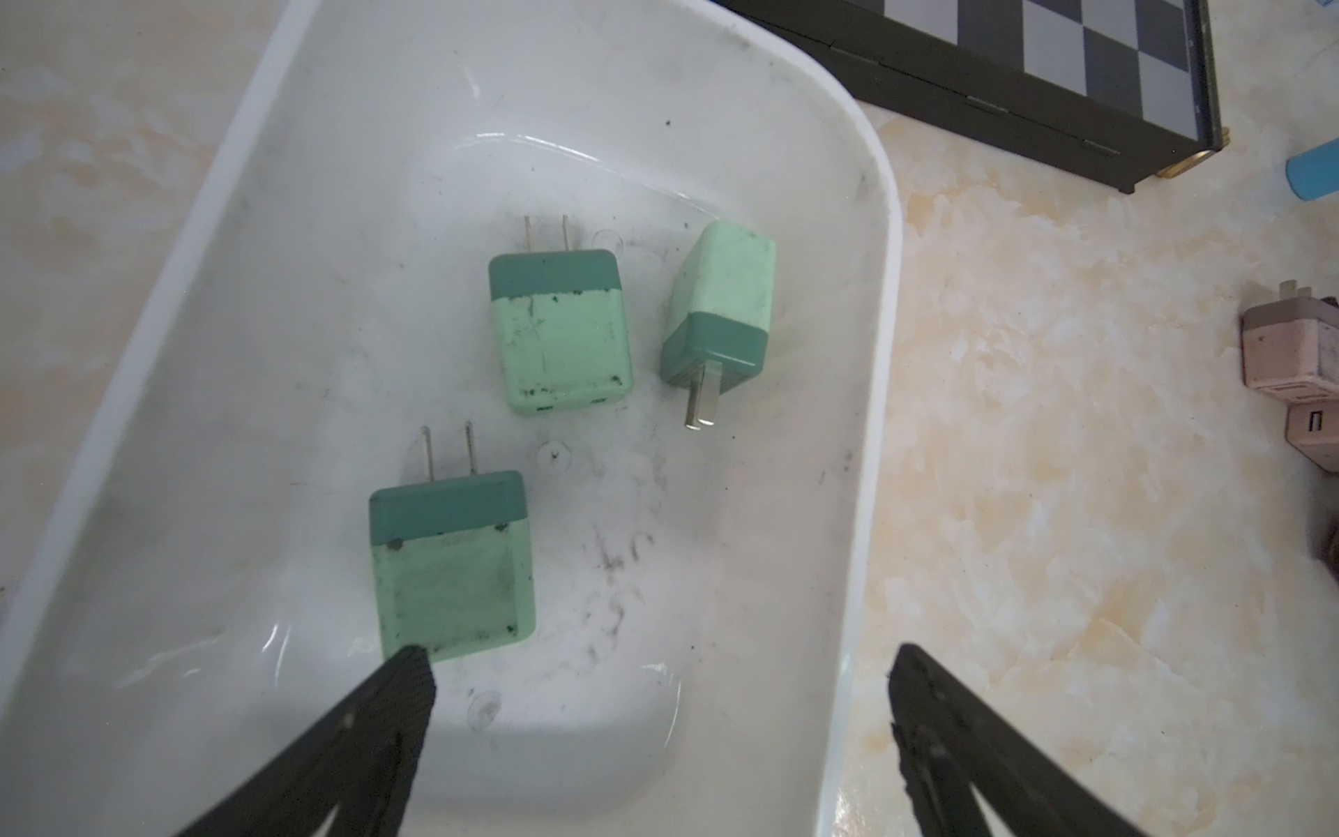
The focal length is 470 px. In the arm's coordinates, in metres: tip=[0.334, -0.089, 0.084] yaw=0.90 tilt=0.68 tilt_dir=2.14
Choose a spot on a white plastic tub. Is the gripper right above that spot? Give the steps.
White plastic tub: pixel (881, 291)
Where the gripper would land: (614, 602)
Offset right in the picture ≈ 0.065 m
Offset up in the picture ≈ 0.087 m
Picture right, in the arm's axes = (cos(yaw), sin(yaw)) = (cos(0.90), sin(0.90)) = (0.622, 0.783)
Picture up, in the arm's axes = (-sin(yaw), cos(yaw)) = (-0.783, 0.622)
Move = offset right * picture right + offset up * picture up = 0.065 * (0.622, 0.783) + 0.087 * (-0.783, 0.622) = (-0.028, 0.105) m
New position = tip + move = (0.334, -0.089) + (-0.028, 0.105) = (0.306, 0.016) m
Distance to move = sqrt((-0.028)^2 + 0.105^2) = 0.109 m
Lined up (within 0.02 m)? 0.109 >= 0.02, so no
